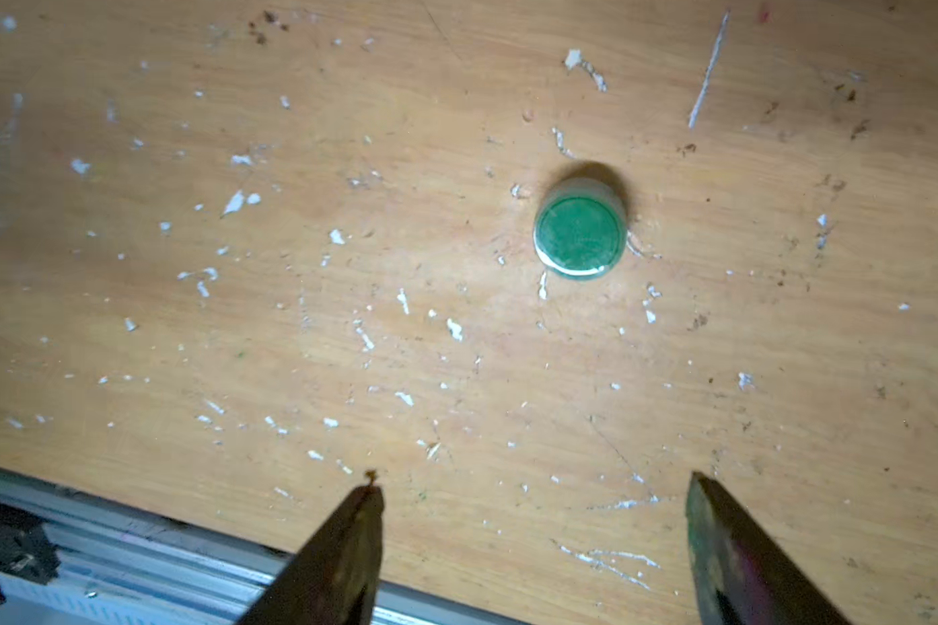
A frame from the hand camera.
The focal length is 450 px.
Q: The paint jar is the target. How far do I shift sideways and vertically to align?
A: 0.7 inches to the right and 1.1 inches up
Q: Would the gripper still be short of the paint jar after advancing 1.7 inches in the direction it points? Write 1 for yes and 0 for no.
A: 1
